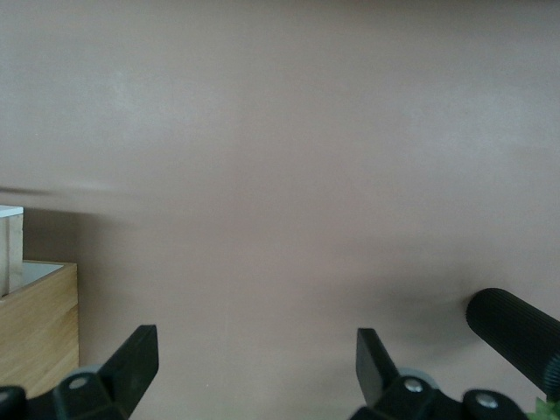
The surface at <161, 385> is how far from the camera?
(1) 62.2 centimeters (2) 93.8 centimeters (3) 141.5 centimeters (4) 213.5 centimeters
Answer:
(1) 62.2 centimeters
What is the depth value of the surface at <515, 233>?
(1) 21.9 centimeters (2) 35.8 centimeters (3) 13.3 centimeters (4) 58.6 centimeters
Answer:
(4) 58.6 centimeters
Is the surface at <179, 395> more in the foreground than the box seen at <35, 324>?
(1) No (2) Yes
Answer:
(1) No
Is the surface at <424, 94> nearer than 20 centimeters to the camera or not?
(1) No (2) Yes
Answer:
(1) No
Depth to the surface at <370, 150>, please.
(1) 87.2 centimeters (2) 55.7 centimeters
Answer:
(2) 55.7 centimeters
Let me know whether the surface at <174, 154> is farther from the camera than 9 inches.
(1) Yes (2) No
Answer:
(1) Yes
